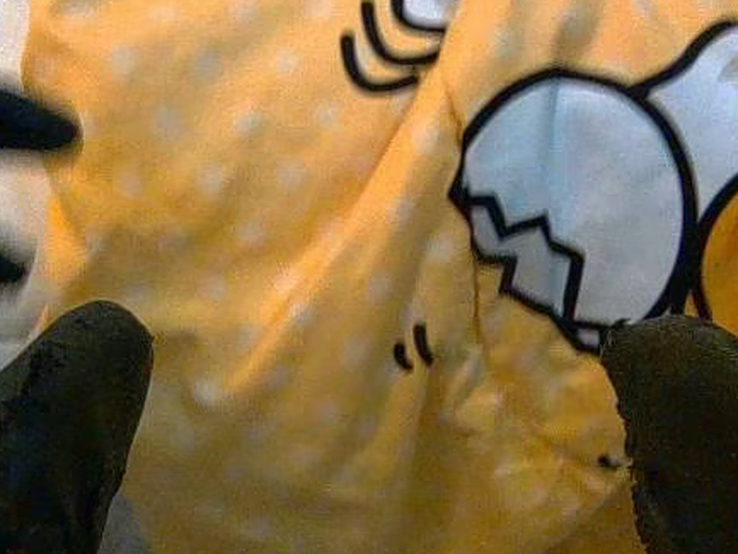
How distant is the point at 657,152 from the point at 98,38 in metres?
0.215

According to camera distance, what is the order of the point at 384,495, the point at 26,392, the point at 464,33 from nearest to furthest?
the point at 26,392
the point at 464,33
the point at 384,495

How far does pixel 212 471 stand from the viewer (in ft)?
0.928

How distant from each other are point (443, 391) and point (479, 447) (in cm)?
3.3

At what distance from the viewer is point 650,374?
9.3 cm

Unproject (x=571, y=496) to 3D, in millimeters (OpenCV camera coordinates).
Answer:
(88, 96, 307)

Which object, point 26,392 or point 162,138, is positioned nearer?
point 26,392

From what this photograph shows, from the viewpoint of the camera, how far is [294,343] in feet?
0.879

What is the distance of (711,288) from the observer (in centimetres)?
27.6

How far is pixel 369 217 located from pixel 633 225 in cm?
10.2

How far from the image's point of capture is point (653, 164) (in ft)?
0.870

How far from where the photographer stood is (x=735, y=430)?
0.076m

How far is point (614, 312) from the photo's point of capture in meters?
0.283

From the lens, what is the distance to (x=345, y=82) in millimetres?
266

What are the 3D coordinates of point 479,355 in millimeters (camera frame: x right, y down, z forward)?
(45, 32, 288)

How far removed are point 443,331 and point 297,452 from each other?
0.255 ft

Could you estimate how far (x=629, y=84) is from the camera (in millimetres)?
261

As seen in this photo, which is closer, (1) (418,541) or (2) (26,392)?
(2) (26,392)

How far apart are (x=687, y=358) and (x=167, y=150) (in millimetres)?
213

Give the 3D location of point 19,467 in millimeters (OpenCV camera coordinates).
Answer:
(-32, 18, 62)

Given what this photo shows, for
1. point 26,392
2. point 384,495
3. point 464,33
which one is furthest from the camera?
point 384,495

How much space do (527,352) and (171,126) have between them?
0.168 meters
